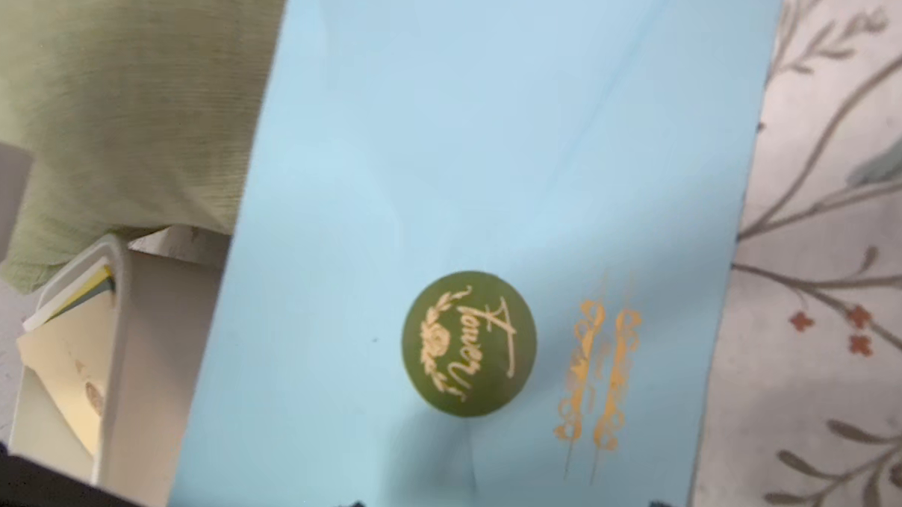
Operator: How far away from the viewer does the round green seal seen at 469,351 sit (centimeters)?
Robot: 11.2 centimeters
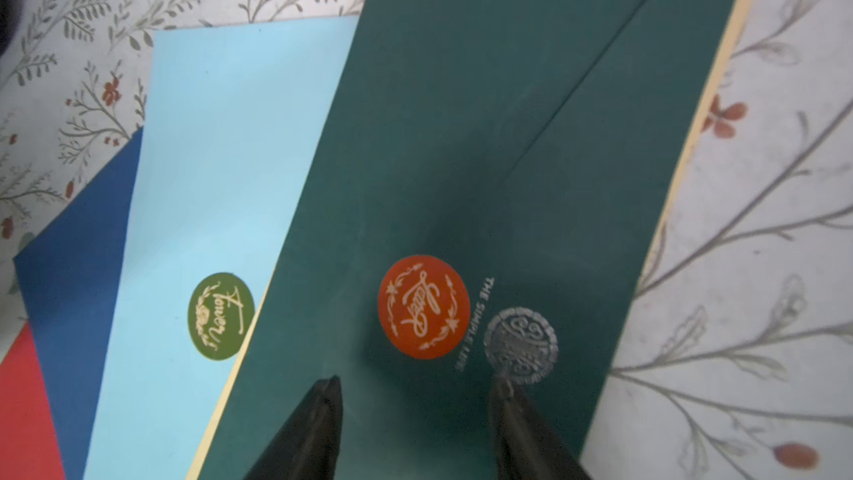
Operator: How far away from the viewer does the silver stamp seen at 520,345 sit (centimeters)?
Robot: 10.1 centimeters
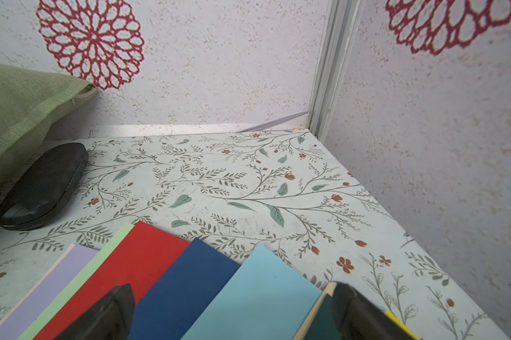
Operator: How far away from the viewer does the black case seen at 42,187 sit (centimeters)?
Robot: 25.8 centimeters
